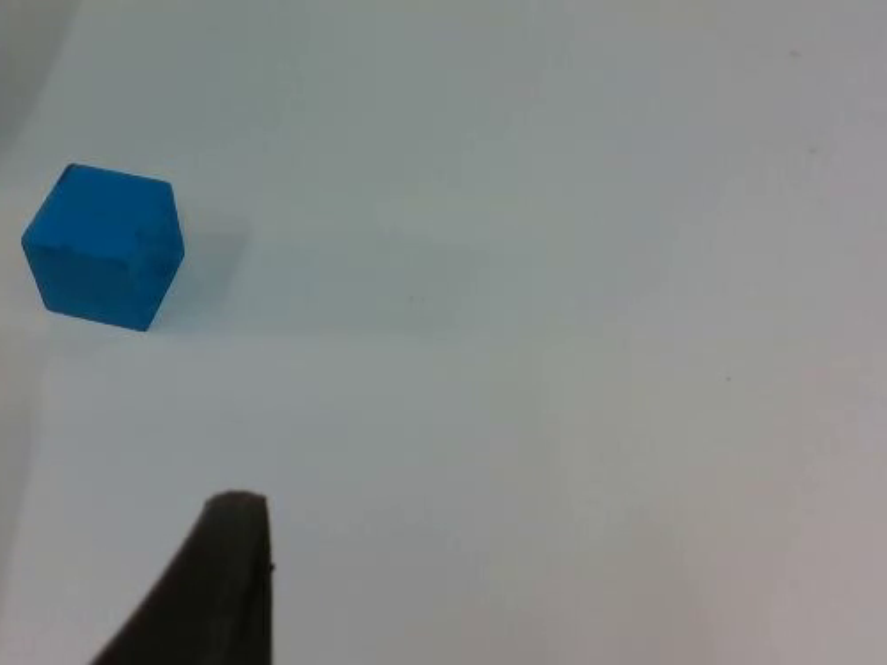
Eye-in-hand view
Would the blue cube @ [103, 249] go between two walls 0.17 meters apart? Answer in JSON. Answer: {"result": true}
